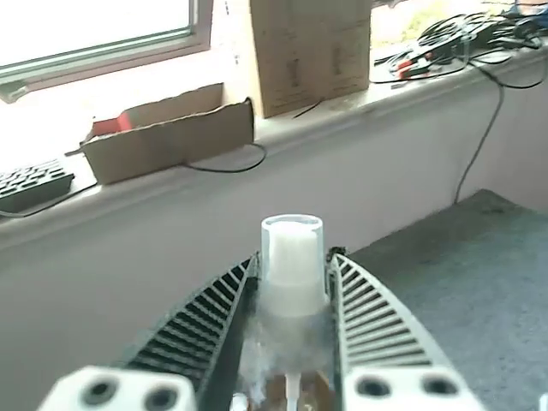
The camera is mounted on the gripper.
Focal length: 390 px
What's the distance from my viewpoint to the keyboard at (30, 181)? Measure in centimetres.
42.8

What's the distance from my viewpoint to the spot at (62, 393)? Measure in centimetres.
7.2

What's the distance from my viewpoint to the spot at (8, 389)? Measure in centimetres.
47.5

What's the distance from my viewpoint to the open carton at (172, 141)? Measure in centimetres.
42.1

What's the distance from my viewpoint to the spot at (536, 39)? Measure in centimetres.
68.2

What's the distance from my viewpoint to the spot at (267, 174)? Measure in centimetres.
54.1

